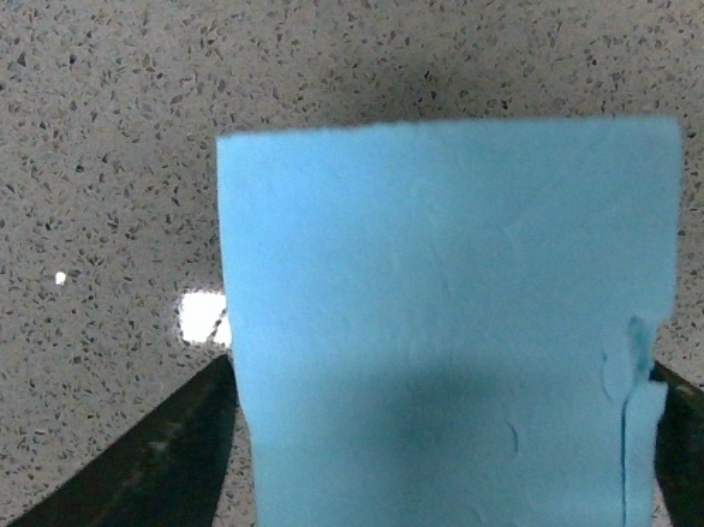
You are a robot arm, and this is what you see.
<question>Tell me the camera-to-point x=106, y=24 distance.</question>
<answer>182 mm.</answer>
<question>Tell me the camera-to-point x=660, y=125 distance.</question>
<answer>73 mm.</answer>
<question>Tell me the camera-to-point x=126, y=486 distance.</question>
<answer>68 mm.</answer>
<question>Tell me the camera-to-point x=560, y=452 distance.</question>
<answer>77 mm.</answer>
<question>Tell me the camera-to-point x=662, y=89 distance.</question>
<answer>182 mm.</answer>
